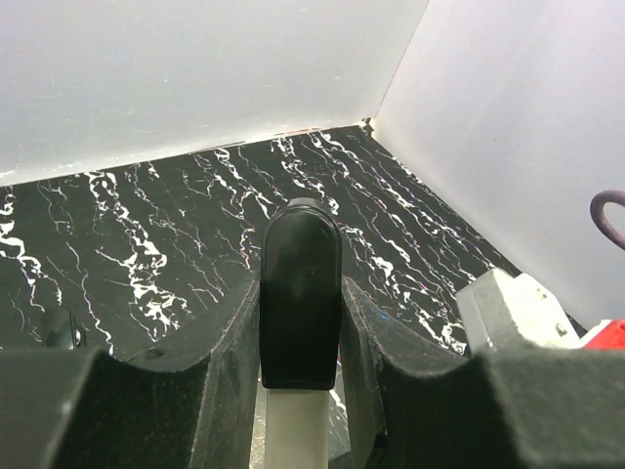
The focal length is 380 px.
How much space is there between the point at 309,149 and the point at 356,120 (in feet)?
0.680

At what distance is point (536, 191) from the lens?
0.685 m

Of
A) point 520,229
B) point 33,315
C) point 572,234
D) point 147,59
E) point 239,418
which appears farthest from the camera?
point 520,229

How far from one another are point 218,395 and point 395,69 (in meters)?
0.934

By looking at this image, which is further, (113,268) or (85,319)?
(113,268)

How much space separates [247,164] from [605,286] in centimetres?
65.5

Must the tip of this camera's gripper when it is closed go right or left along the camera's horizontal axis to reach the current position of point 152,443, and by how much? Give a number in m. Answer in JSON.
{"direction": "left", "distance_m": 0.019}

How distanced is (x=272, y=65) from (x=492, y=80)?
0.407m

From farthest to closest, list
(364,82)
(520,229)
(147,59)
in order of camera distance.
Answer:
(364,82)
(520,229)
(147,59)

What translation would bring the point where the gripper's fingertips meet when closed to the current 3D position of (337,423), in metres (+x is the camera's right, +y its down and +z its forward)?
(0.039, 0.196, 0.289)

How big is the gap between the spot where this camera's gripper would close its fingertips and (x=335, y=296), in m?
0.023

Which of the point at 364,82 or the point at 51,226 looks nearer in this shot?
the point at 51,226

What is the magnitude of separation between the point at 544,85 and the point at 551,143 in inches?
3.82

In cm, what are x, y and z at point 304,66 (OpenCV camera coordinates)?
(-0.2, -32.6, 72.8)

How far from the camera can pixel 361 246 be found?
0.647m

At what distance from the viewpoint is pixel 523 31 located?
0.645 m

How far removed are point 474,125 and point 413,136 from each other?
155 mm

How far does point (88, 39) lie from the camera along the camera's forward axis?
489 mm

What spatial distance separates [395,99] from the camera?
0.903m

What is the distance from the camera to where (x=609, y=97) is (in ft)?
1.879

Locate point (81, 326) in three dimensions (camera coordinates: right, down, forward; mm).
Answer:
(-256, 102, 434)

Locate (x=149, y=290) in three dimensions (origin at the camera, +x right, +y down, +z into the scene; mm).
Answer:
(-198, 68, 487)

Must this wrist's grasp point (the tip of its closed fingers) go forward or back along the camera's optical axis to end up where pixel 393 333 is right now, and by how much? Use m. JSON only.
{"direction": "back", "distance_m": 0.062}

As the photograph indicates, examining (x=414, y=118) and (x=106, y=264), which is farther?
(x=414, y=118)

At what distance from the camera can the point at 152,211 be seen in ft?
1.887

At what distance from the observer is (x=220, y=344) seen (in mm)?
80

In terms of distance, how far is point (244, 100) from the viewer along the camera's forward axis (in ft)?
2.303
